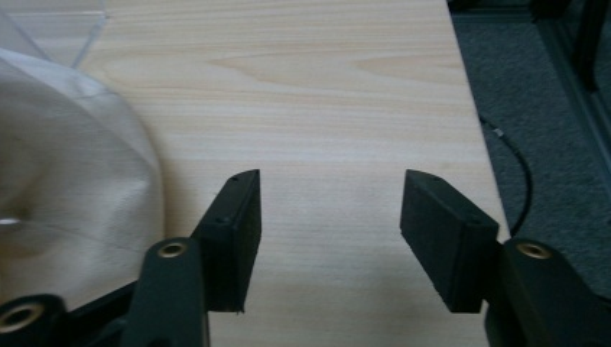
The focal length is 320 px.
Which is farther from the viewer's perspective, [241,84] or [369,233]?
[241,84]

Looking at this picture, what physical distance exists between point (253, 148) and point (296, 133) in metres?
0.02

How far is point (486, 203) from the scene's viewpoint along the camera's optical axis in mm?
129

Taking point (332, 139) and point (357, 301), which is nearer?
point (357, 301)

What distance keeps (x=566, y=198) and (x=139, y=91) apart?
0.83 metres

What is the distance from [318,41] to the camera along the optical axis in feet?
0.61

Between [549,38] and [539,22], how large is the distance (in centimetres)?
7.4

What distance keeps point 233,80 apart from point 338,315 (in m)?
0.13

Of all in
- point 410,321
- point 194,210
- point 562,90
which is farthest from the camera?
point 562,90

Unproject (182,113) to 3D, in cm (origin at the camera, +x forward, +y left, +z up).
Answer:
(16.8, 6.6, 3.2)

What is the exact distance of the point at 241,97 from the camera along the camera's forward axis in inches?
6.68

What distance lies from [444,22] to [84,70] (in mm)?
220

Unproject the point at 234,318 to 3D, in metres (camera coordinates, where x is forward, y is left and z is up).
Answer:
(0.115, 0.026, -0.053)

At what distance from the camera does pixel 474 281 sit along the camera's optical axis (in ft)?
0.23

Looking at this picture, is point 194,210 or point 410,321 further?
point 194,210

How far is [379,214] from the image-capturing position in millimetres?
130

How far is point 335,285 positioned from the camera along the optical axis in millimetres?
118

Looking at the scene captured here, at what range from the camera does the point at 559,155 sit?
0.73 meters

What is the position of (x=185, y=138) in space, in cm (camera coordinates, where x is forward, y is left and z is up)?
(15.9, 6.1, 1.8)

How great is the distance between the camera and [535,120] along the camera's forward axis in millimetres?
781

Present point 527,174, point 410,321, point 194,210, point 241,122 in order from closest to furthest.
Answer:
point 410,321
point 194,210
point 241,122
point 527,174

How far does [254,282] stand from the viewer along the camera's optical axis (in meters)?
0.12

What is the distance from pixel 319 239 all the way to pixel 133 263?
68mm
